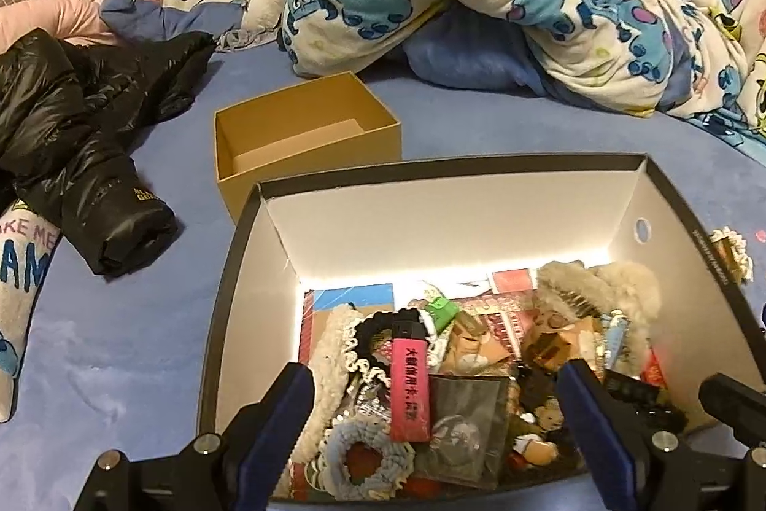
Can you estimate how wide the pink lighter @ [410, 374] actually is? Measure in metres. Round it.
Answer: 0.02 m
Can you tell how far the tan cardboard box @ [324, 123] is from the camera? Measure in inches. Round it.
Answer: 19 in
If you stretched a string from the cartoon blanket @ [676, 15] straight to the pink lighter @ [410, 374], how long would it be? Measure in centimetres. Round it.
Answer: 69 cm
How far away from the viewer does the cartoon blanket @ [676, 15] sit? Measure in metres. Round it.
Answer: 0.44 m
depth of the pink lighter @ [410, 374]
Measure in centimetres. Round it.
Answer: 22 cm
